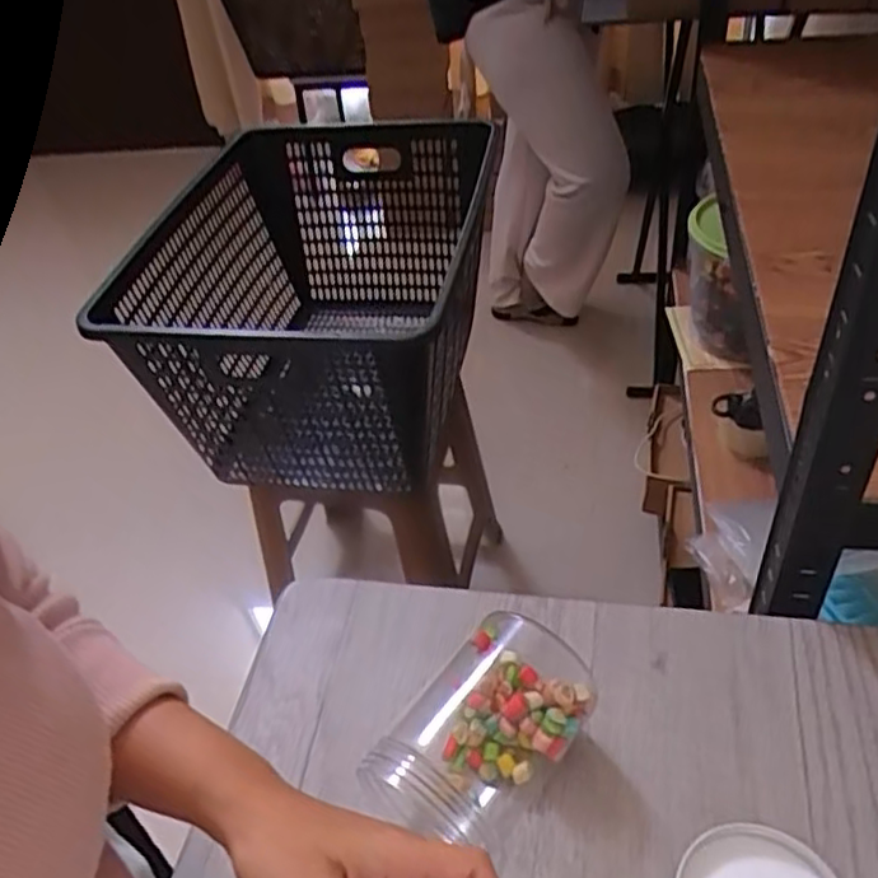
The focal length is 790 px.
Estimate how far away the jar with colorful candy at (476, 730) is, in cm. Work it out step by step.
Opposite edges: (567, 644), (407, 828)
Real size: about 14.9 cm
Apparent size = sqrt((567 - 407)^2 + (828 - 644)^2) = 244 px
Distance = focal length * real size / apparent size = 790 * 14.9 / 244 = 48.2 cm
